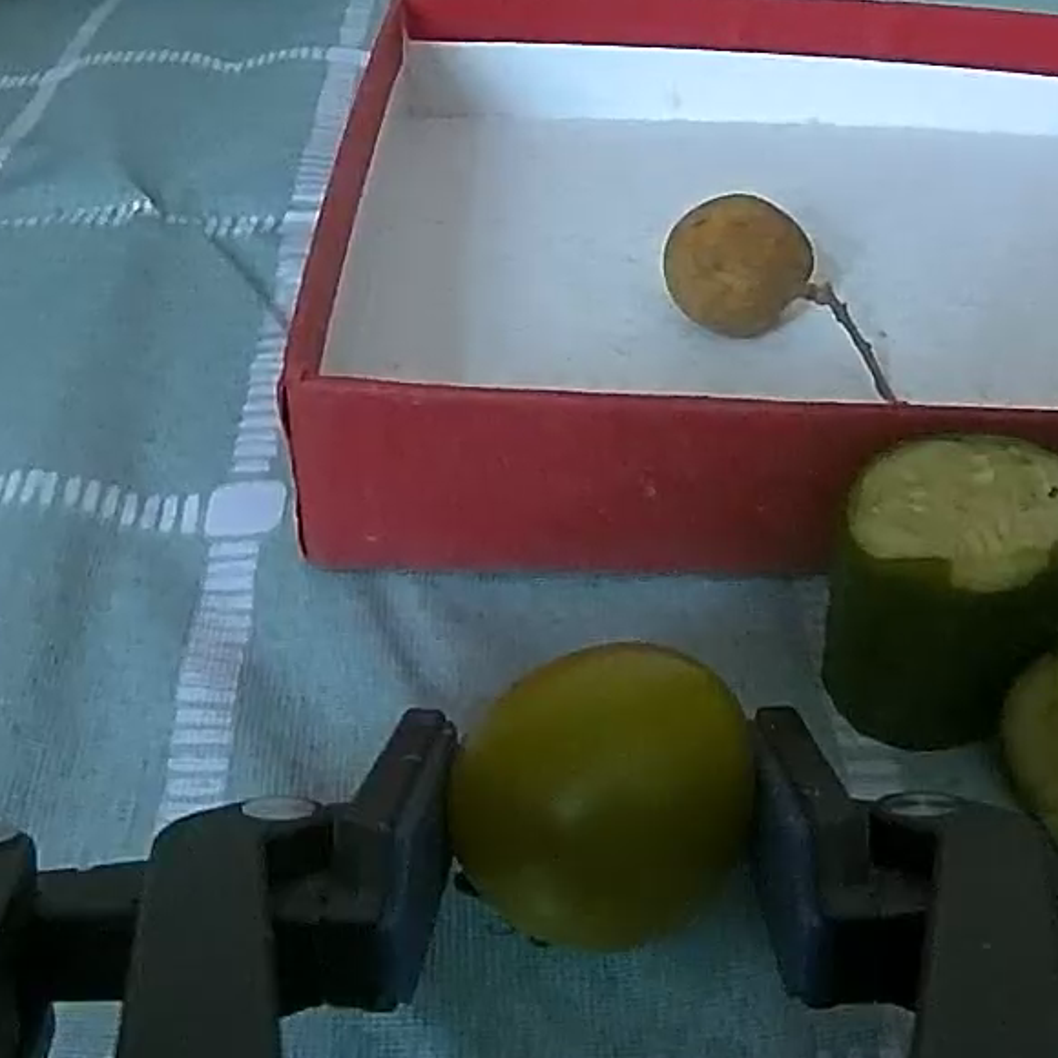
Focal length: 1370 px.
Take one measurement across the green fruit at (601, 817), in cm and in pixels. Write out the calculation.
Actual size ≈ 3.2 cm
Opposite edges: (601, 646), (601, 951)
Size in pixels = 951 - 646 = 305 px
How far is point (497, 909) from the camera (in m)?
0.137
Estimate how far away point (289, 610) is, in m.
0.195
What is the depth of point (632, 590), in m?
0.203
